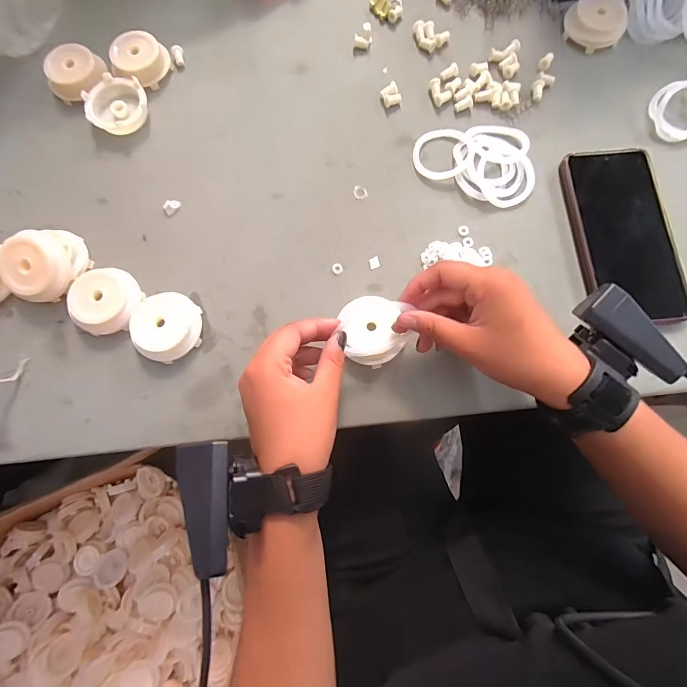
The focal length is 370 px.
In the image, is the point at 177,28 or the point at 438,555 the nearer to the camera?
the point at 438,555

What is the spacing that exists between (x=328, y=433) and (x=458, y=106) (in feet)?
1.125

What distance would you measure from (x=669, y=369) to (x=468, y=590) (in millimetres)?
220

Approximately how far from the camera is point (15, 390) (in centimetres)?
31.7

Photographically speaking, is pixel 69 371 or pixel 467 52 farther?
pixel 467 52

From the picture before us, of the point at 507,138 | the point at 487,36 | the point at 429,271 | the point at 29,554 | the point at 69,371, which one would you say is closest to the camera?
the point at 429,271

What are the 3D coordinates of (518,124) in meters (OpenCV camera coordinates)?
(0.174, -0.216, 0.367)

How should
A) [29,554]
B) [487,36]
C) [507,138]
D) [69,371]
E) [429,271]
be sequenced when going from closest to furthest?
[429,271] → [69,371] → [507,138] → [487,36] → [29,554]

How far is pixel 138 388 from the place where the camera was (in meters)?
0.316

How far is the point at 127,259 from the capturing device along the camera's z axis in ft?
1.116

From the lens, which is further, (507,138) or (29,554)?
(29,554)

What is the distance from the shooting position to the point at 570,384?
23.3 cm

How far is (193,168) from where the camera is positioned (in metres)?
0.361

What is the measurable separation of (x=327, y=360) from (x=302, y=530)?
0.107m

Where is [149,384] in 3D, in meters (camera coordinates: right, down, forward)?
(-0.166, 0.035, 0.317)

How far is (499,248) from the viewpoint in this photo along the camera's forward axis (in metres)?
0.337

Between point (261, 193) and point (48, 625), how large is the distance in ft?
2.690

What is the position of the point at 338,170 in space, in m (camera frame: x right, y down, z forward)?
(-0.005, -0.166, 0.354)

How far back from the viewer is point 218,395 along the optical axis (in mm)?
313

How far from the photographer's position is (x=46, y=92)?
1.236 feet

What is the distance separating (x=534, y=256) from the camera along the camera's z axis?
33.6 centimetres

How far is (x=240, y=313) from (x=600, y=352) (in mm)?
277

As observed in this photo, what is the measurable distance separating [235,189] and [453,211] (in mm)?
207
